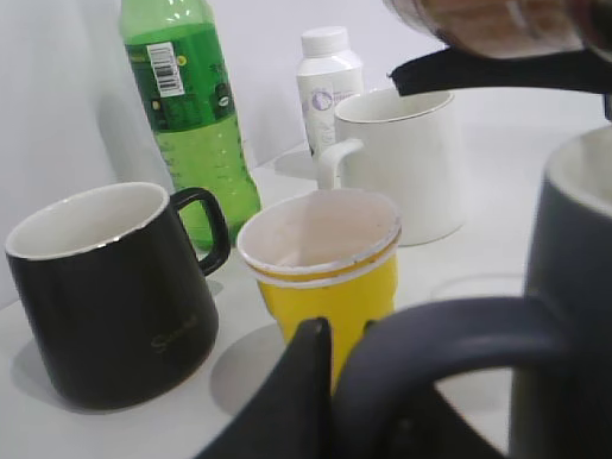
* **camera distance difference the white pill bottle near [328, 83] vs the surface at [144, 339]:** 199 mm
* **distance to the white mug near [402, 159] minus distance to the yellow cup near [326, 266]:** 140 mm
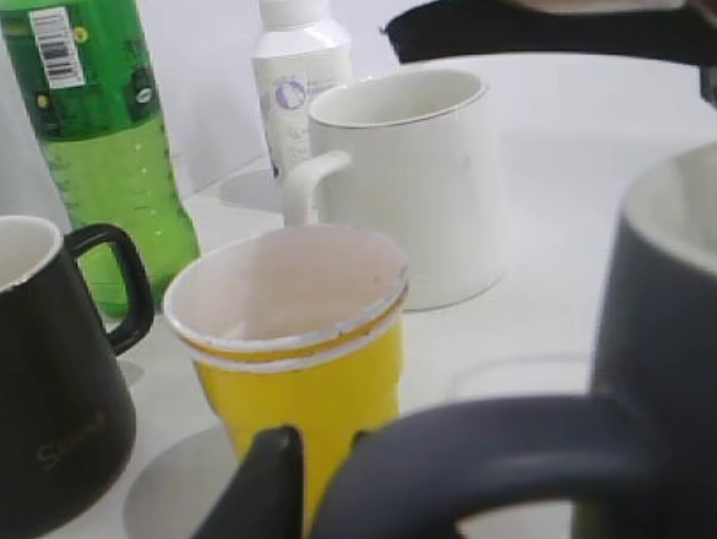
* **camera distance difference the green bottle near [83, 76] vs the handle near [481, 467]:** 302 mm
